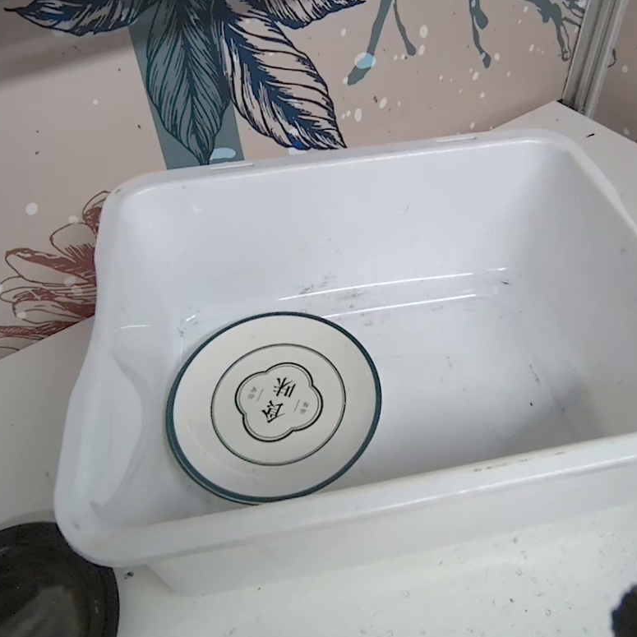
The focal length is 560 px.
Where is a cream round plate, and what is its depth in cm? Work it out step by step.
Location: (275, 398)
Endpoints: (168, 431), (378, 382)
Span in pixels = sqrt((378 - 168)^2 + (431 - 382)^2) = 216 px
Real span ≈ 18.1 cm
Distance = focal length * real span / span in pixels = 560 * 18.1 / 216 = 46.9 cm
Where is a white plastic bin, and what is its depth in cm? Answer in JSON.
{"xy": [560, 360], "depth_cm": 52.0}
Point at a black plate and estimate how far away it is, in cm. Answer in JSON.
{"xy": [24, 559], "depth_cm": 39.9}
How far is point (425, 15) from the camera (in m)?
0.650
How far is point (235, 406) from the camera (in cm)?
48.9
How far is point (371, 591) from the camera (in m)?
0.397
